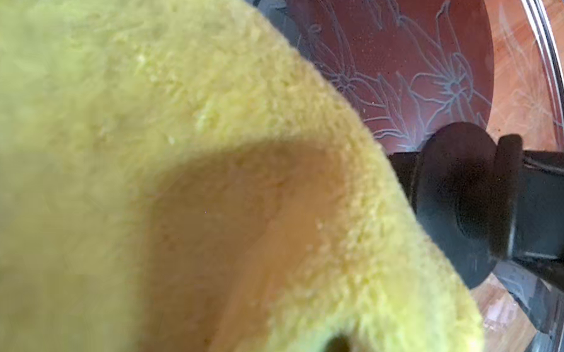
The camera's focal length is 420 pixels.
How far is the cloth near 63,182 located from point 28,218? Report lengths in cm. 0.8 cm.
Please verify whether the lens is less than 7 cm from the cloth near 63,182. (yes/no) No.
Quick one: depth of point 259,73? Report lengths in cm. 10.2 cm.
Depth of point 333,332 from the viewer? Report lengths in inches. 3.0 in.
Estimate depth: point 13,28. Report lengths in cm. 10.2 cm.
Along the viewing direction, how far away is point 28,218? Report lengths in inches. 3.8 in.
